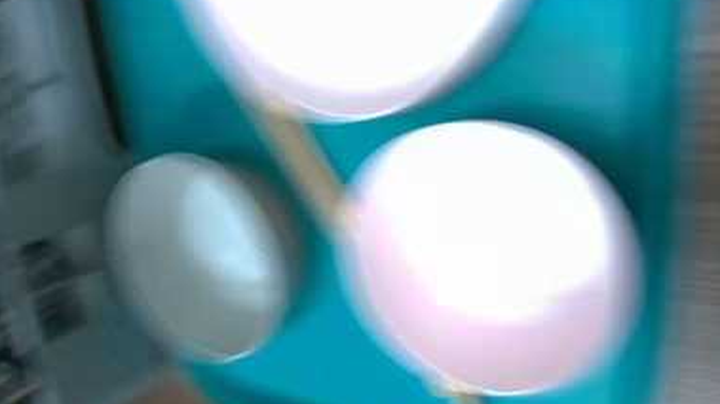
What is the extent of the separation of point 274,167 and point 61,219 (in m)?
0.135

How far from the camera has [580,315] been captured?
0.775 feet

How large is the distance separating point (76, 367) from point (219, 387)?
0.092m

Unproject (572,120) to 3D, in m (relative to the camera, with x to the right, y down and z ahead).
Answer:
(0.091, -0.035, 0.263)

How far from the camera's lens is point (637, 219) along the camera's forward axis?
0.258 meters

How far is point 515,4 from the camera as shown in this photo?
0.261m

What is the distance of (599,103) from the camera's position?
25.6 centimetres

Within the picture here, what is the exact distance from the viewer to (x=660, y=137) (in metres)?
0.244

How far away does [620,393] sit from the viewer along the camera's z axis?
0.283 meters

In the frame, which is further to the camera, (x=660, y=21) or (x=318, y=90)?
(x=318, y=90)

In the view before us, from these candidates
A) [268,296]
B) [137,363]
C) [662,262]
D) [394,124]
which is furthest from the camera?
[137,363]

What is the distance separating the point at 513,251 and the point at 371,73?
4.37 inches

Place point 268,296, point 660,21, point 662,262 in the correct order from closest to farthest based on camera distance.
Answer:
point 660,21
point 662,262
point 268,296

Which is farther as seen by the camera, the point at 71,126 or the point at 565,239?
the point at 71,126

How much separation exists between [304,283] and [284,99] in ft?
0.370

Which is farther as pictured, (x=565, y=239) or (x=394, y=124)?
(x=394, y=124)

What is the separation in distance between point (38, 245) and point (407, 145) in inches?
9.32

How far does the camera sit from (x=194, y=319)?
1.226ft

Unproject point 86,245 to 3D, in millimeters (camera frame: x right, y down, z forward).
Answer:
(-169, 27, 384)

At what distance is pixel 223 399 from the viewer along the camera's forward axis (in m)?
0.416

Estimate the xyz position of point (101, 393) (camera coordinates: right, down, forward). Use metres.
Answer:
(-0.167, 0.124, 0.396)

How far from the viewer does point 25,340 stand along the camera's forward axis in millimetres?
354

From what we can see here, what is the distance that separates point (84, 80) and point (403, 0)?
0.210 meters
